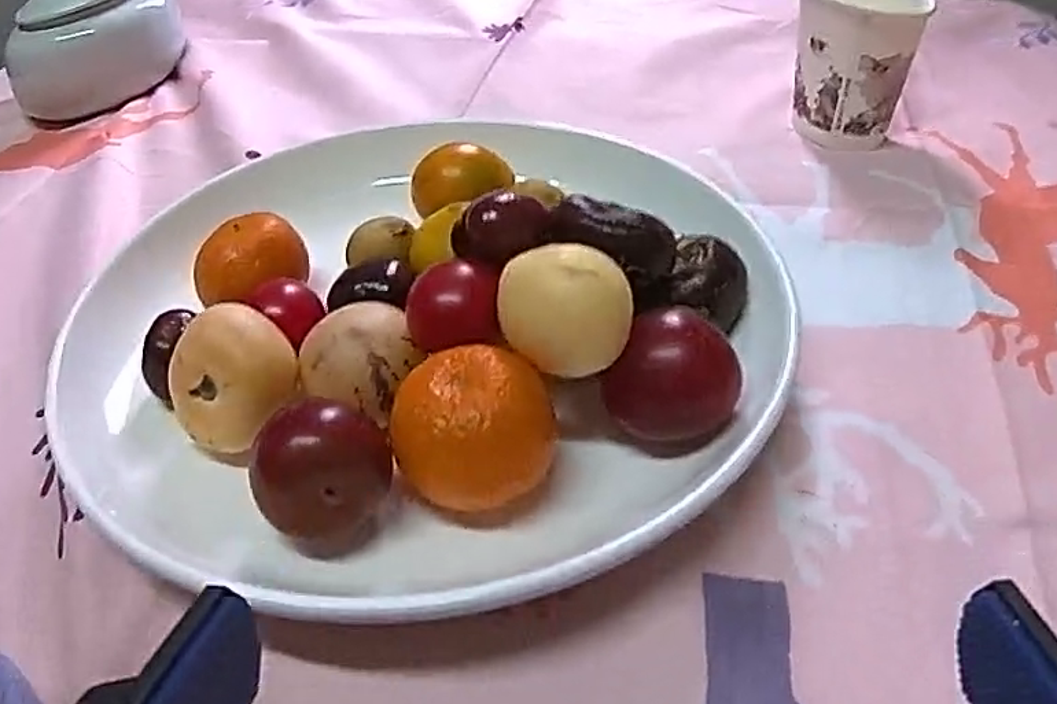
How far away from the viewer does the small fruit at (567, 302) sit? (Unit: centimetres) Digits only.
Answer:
22.5
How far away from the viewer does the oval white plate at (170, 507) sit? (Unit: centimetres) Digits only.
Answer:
22.9
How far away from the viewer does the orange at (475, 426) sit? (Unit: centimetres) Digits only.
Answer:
21.7
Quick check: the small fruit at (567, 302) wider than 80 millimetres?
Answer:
no
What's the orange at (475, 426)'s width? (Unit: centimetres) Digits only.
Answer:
4.4
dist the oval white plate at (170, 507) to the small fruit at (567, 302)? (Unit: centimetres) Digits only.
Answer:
13.7
